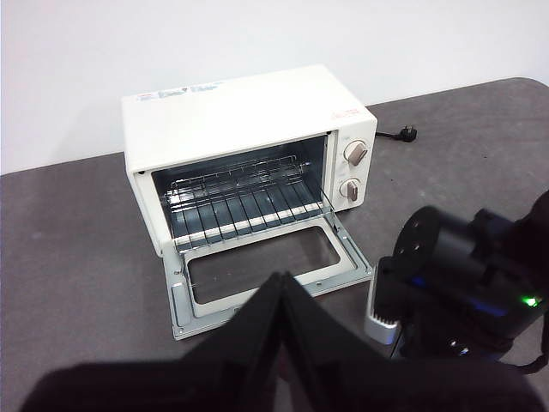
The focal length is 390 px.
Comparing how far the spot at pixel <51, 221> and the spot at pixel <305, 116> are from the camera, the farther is the spot at pixel <51, 221>.
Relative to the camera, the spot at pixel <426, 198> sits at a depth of seventy-four centimetres.
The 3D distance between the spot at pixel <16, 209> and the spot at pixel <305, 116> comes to fifty-nine centimetres.
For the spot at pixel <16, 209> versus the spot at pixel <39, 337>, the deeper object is the spot at pixel <16, 209>.
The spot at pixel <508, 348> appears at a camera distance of thirty-one centimetres.
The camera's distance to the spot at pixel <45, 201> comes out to seventy-seven centimetres.
